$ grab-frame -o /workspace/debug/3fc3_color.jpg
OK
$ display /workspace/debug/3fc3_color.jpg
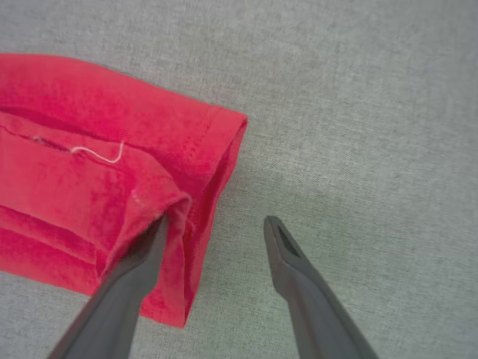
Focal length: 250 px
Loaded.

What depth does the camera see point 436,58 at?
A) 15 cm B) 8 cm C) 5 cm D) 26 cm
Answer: A
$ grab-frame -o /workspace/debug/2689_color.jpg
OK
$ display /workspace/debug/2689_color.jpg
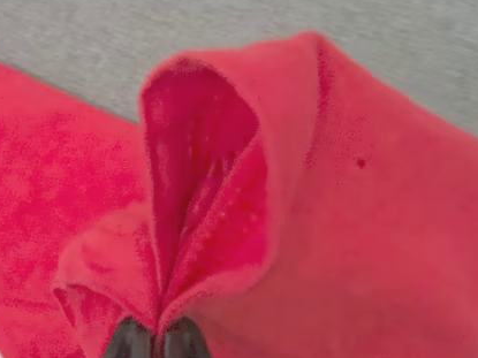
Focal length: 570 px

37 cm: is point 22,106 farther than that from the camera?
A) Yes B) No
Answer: B
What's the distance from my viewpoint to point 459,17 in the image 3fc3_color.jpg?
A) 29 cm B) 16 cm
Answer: B
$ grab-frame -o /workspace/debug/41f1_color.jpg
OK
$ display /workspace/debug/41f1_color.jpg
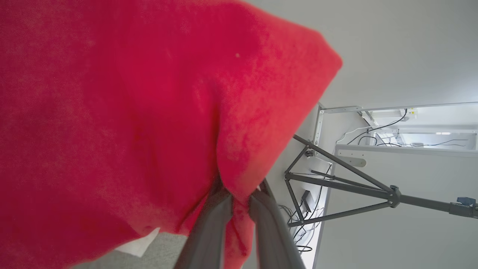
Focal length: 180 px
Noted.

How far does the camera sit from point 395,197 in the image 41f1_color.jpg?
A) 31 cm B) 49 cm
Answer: B
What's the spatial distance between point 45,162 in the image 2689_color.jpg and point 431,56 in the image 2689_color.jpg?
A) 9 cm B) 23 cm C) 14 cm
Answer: C
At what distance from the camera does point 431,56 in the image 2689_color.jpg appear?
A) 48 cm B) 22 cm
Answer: B
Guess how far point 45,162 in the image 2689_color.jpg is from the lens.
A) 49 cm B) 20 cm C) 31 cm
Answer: B
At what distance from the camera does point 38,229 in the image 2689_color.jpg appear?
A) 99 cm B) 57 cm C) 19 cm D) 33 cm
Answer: C
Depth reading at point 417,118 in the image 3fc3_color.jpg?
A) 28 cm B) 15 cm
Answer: B
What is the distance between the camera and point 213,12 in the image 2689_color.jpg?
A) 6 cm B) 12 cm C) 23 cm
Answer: C
